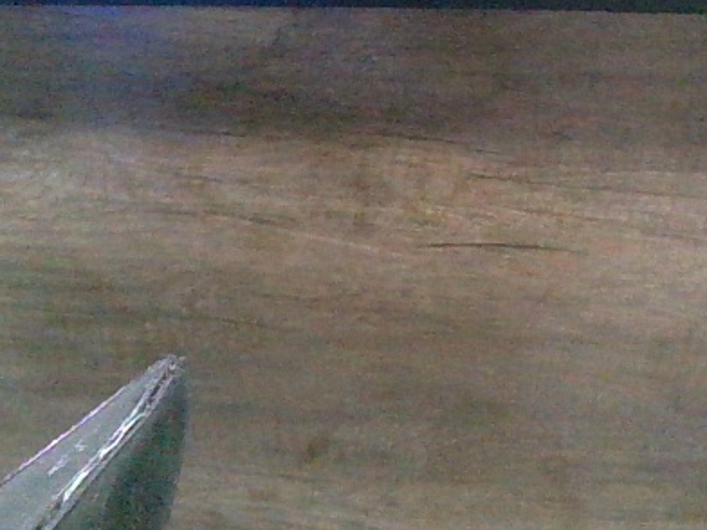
- farthest of the wood-grain panel at pixel (x=419, y=249) and point (x=440, y=67): The wood-grain panel at pixel (x=419, y=249).
- Euclidean distance point (x=174, y=365) to point (x=482, y=44): 0.23 meters.
- point (x=204, y=139) depth value: 0.33 meters.
- point (x=603, y=388)/point (x=174, y=365) closer to camera: Point (x=174, y=365).
- farther from camera (point (x=482, y=44) vs point (x=143, y=447)): Point (x=482, y=44).
- point (x=448, y=222) camera distance: 0.33 meters.
